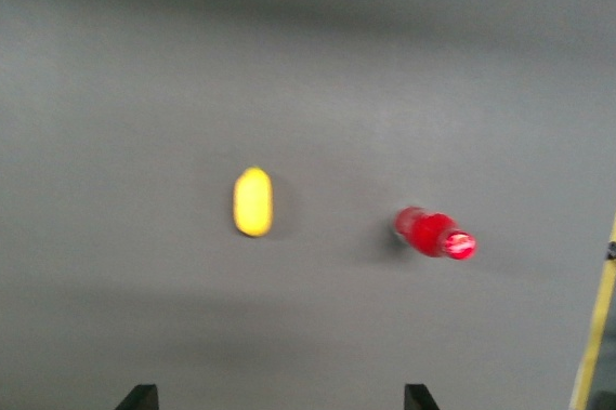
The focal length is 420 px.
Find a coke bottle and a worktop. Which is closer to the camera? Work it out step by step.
Coke bottle: pixel (434, 233), depth ≈ 43.2 cm
Worktop: pixel (114, 119), depth ≈ 53.9 cm
Compare the depths: 43.2 < 53.9
Closer to the camera: coke bottle
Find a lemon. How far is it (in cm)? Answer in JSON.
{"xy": [252, 201], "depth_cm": 51.4}
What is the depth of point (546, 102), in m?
0.548
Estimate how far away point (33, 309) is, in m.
0.578
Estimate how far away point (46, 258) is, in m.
0.567
